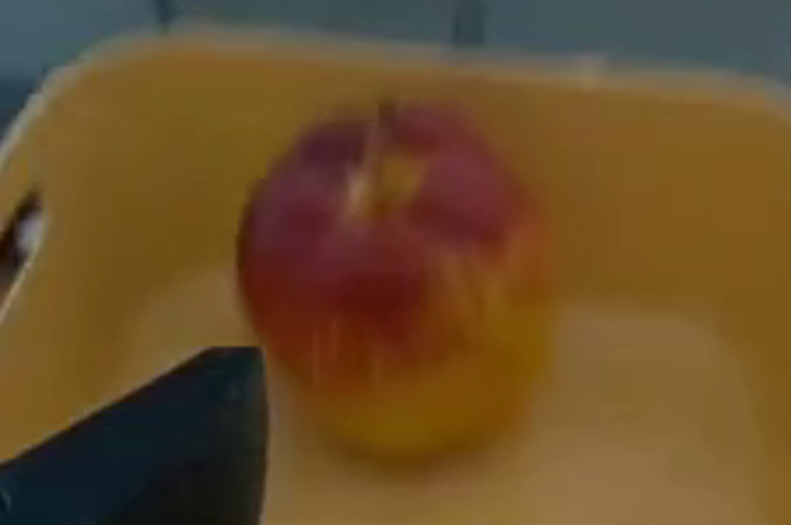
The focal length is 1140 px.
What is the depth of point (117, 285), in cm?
31.6
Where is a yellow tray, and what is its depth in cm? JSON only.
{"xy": [775, 509], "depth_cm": 28.6}
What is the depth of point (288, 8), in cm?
187.9
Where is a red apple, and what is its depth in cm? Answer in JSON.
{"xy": [390, 274], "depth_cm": 24.4}
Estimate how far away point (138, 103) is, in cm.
30.3
